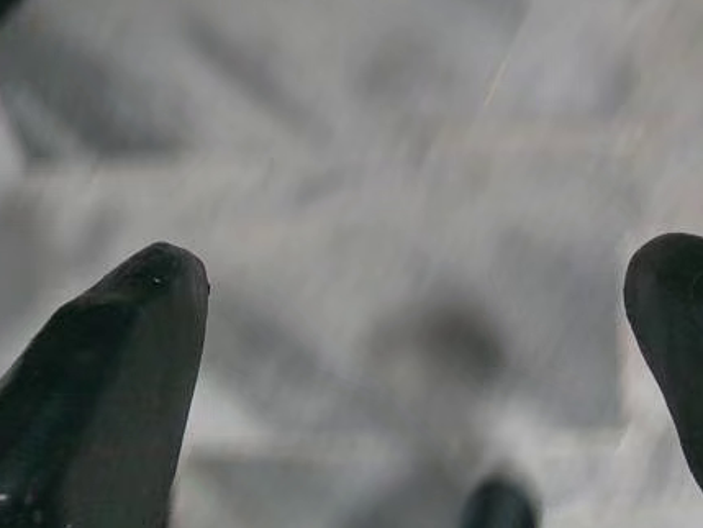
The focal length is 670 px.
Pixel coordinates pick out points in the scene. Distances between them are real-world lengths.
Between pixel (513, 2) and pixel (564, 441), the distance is 506mm.
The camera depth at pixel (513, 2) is 776mm.
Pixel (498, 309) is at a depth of 648mm.
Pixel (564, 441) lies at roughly 609mm from the camera.
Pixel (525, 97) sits 718mm from the camera.
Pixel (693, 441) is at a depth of 84mm.
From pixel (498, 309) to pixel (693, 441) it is 573mm.
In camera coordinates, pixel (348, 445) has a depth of 639mm.
